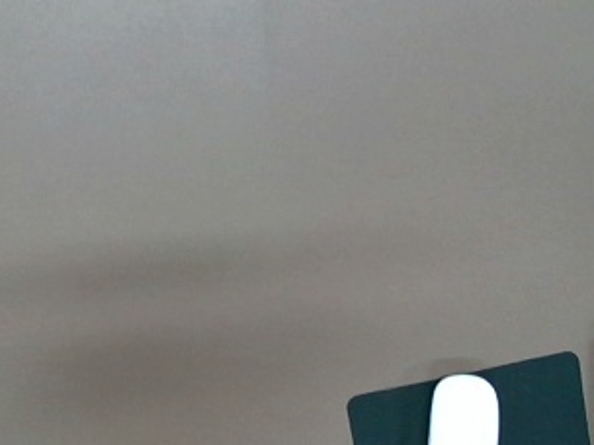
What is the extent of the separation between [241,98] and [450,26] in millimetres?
180

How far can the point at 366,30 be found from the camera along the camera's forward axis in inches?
24.33

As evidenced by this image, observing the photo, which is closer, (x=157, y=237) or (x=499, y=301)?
(x=157, y=237)

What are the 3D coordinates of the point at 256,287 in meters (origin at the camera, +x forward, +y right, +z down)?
(0.648, -0.035, 0.055)

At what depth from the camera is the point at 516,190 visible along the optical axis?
66.5 cm

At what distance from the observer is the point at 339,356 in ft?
2.202

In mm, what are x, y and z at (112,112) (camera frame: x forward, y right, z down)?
(599, -150, -90)

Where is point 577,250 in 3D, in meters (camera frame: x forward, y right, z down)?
(0.685, 0.237, 0.023)

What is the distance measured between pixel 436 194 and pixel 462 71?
0.104m

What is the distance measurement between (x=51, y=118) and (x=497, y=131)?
368mm

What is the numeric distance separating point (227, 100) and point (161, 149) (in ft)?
0.221

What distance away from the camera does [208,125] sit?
0.614 metres

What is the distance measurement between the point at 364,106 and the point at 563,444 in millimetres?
354

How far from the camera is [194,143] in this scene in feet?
2.016

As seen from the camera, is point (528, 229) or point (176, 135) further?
point (528, 229)

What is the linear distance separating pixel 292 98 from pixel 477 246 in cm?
20.4

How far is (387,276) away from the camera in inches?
26.12

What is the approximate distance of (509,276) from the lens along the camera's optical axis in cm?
68.0

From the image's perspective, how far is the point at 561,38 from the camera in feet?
2.114

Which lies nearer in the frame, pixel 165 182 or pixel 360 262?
pixel 165 182

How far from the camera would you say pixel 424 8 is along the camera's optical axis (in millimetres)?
622
